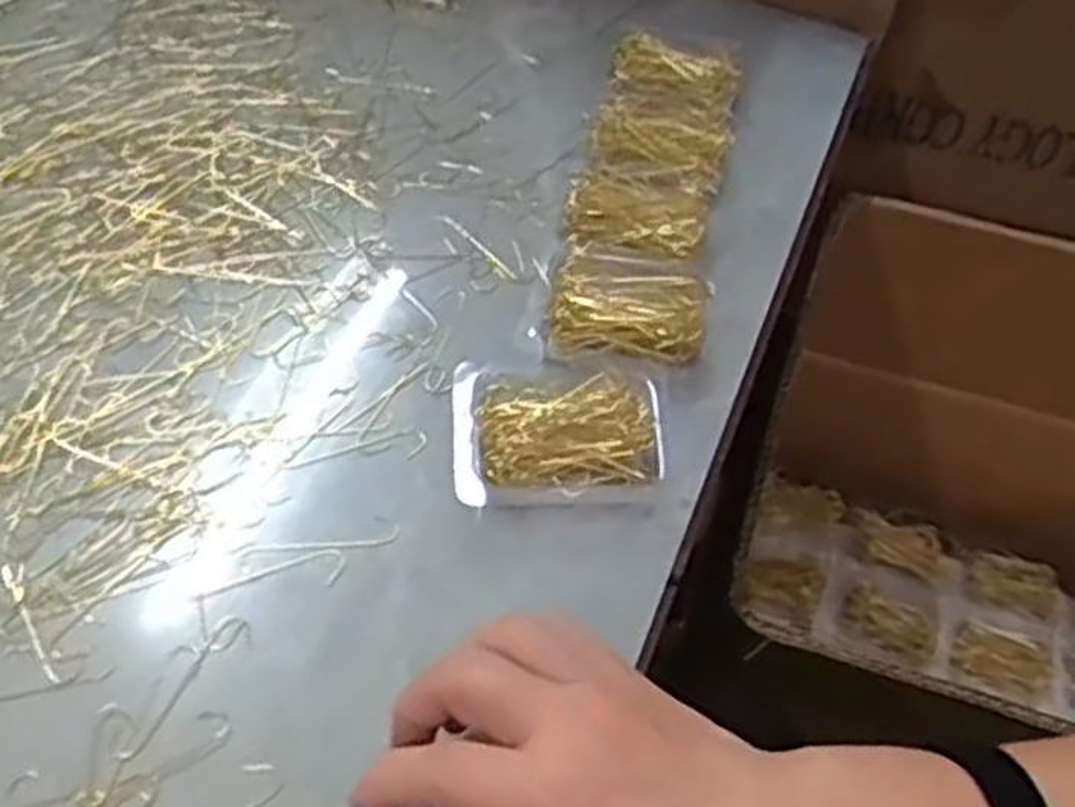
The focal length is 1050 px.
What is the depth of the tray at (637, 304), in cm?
48.1
